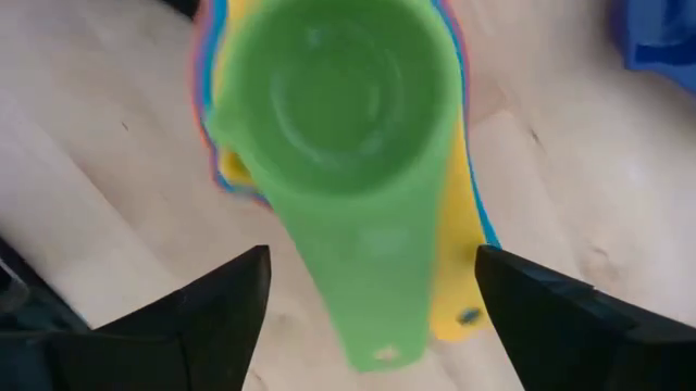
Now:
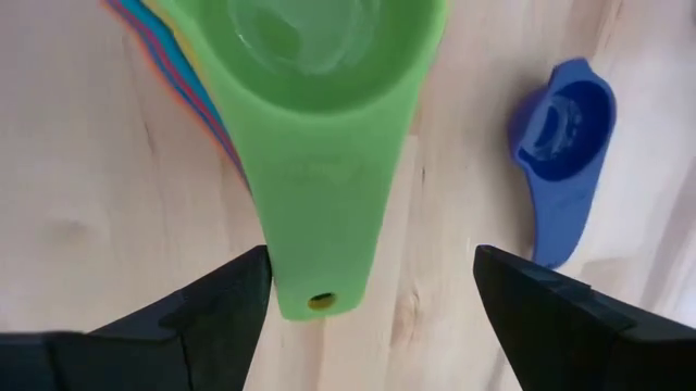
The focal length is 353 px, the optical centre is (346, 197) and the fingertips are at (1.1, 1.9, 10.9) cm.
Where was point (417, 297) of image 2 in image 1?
[602, 253]
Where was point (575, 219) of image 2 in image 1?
out of view
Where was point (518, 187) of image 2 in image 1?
[662, 87]
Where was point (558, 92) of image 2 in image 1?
out of view
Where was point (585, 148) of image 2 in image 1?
out of view
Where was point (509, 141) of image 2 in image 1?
[619, 49]
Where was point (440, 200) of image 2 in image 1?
[571, 148]
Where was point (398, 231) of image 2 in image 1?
[539, 200]
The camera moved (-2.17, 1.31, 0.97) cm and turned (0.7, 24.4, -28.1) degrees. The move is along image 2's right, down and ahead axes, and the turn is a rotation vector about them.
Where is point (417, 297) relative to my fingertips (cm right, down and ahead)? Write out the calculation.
Same point in image 1: (602, 253)
Lens distortion: small
Without the rotation = (602, 253) rotated by (-0.7, -24.4, 28.1) degrees = (378, 312)
Shift in x = 378 − 417 = -39 px
Pixels from centre = 378 − 346 = 32 px
Depth = (focal length × move right − pixels from centre × move ahead) ÷ shift = (353 × (-2.17) − 32 × 0.97) ÷ (-39) = (-766.01 − 31.04) ÷ (-39) = -797.05 ÷ (-39) = 20.4 cm
Right of the camera = (x − centre x) × depth ÷ focal length = (417 − 346) × 20.4 ÷ 353 = 4.1 cm
Down from the camera = (y − centre y) × depth ÷ focal length = (297 − 197) × 20.4 ÷ 353 = 5.8 cm
From the fingertips = (right, down, depth) − fingertips = (4.1, 5.8, 20.4) − (1.1, 1.9, 10.9) = (3.0, 3.9, 9.5) cm
Between the fingers? no
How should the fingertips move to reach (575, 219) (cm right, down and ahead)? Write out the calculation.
Same point in image 1: out of view, so can't triangulate
Depth by eye ≈ 20.0 cm
Right of the camera ≈ 13.2 cm
Down from the camera ≈ 1.3 cm
From the fingertips = (right, down, depth) − fingertips = (13.2, 1.3, 20.0) − (1.1, 1.9, 10.9) = (12.1, -0.6, 9.1) cm
Between the fingers? no
